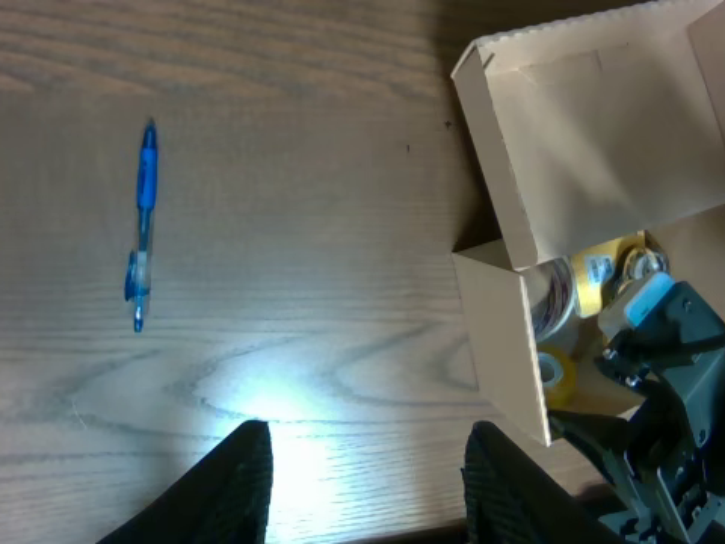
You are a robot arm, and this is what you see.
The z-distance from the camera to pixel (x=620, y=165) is 14 inches.
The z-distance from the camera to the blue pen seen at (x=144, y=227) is 13 inches.
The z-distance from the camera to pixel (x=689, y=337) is 10 inches.
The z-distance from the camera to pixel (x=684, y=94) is 14 inches.
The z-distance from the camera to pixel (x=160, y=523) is 2 inches.
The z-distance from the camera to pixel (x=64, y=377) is 14 inches.
